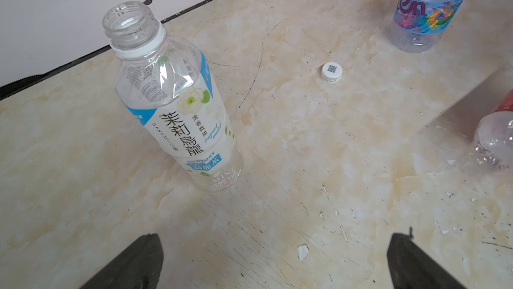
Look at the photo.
> If tape were laid horizontally from the left edge of the picture, which would it reach using less tape, the bottle at (x=167, y=91) or the white cap at (x=332, y=70)?
the bottle
> If a torch held at the camera lights two identical objects, which ends up lit more strongly, the bottle at (x=167, y=91) or the white cap at (x=332, y=70)?
the bottle
> Would the white cap at (x=332, y=70) need a longer hook than the bottle at (x=167, y=91) to pull it in to the camera?
yes
> Would shoving the bottle at (x=167, y=91) leftward bring it closer to the middle of the picture?
no
